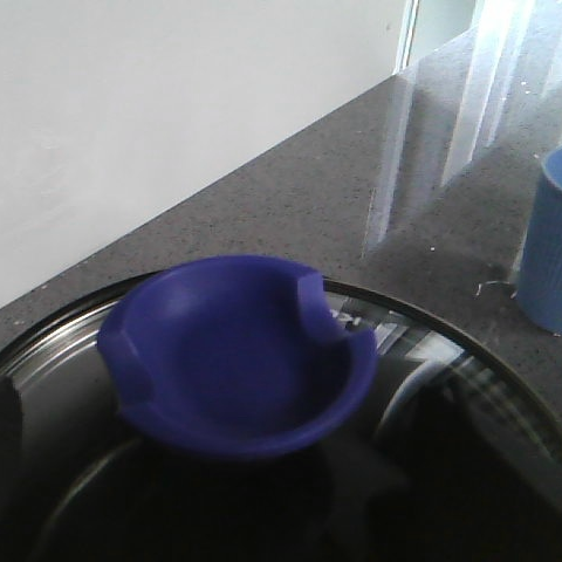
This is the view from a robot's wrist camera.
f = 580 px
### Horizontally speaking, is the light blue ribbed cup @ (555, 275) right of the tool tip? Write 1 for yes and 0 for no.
1

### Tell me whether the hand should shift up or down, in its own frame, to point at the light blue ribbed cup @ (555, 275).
For pointing at the light blue ribbed cup @ (555, 275), the required vertical shift in the tool frame is down.

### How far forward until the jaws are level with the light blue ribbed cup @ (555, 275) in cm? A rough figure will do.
The light blue ribbed cup @ (555, 275) is 23 cm ahead.

